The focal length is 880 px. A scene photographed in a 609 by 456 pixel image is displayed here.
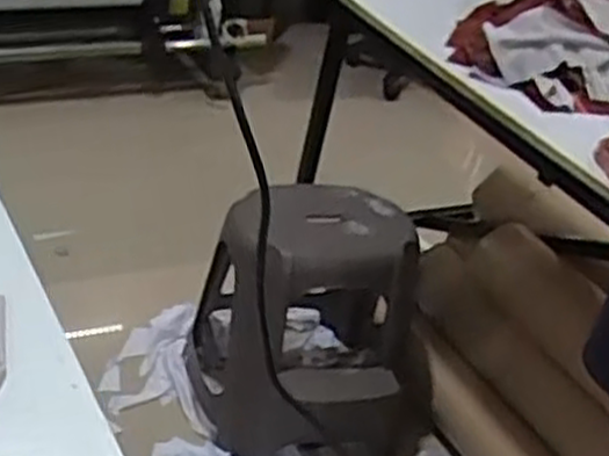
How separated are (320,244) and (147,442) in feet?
1.91

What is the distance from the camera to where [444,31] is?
2.12 m

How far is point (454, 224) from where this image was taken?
2299 mm

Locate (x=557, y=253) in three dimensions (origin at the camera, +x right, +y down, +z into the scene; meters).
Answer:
(0.530, 0.060, 1.991)

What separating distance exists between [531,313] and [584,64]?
1.941 ft

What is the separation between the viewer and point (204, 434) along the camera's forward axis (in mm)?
1928

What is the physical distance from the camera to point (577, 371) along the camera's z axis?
6.585 ft

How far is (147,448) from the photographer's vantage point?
6.134ft

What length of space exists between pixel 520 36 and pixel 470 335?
2.182 ft

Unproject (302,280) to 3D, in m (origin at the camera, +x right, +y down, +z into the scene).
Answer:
(-0.007, 0.108, 1.802)

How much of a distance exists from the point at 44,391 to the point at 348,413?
118.9 cm

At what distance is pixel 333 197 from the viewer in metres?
1.89

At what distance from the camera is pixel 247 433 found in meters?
1.83

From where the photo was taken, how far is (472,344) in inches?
77.91

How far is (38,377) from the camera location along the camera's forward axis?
768 millimetres

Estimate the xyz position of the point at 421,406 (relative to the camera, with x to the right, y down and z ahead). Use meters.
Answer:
(0.256, 0.400, 1.995)
